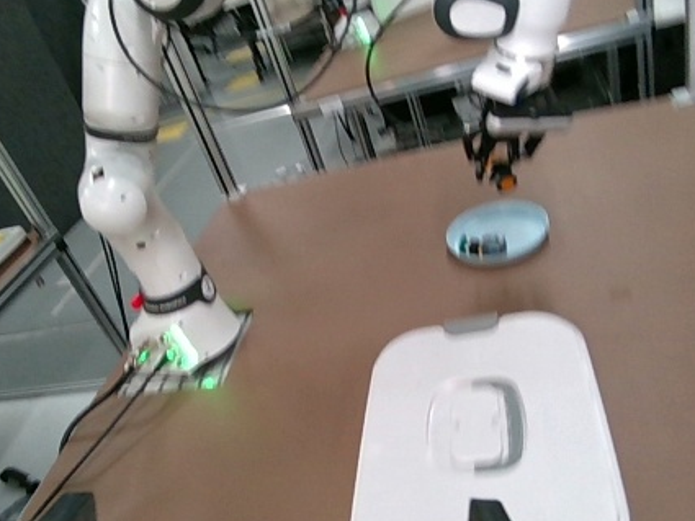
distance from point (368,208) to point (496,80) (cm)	59.0
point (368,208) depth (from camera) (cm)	140.4
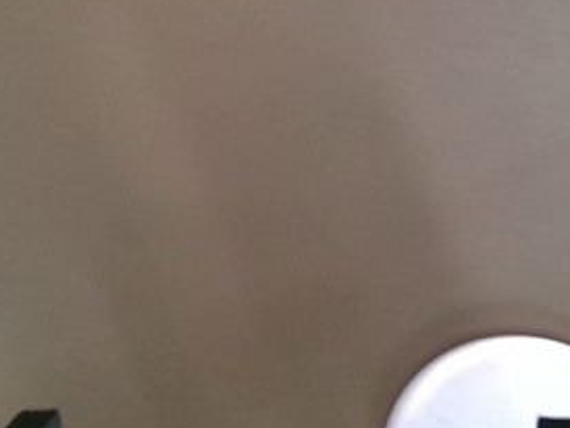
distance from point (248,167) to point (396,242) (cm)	11.7
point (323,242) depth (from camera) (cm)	56.7
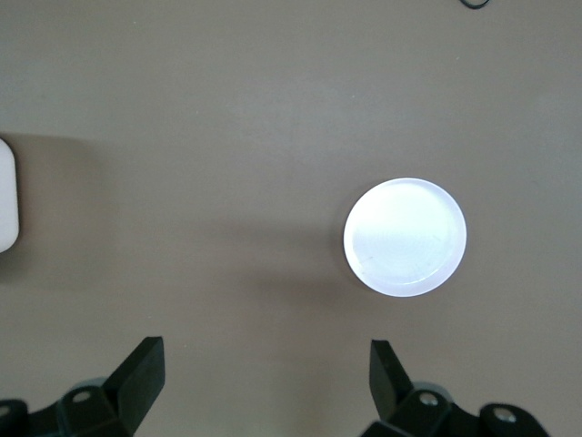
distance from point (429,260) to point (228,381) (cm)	39.6
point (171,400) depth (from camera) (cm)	61.7
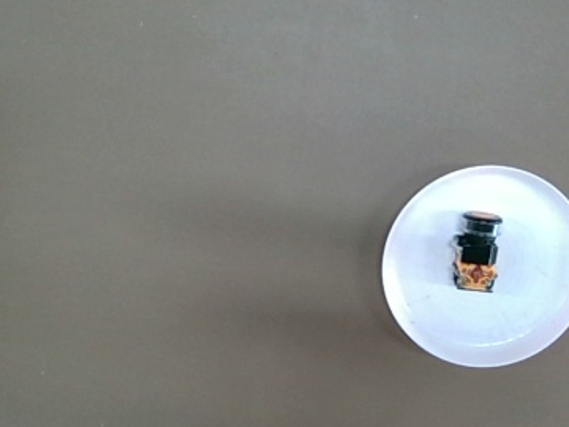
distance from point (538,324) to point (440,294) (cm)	9.3
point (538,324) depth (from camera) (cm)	54.0
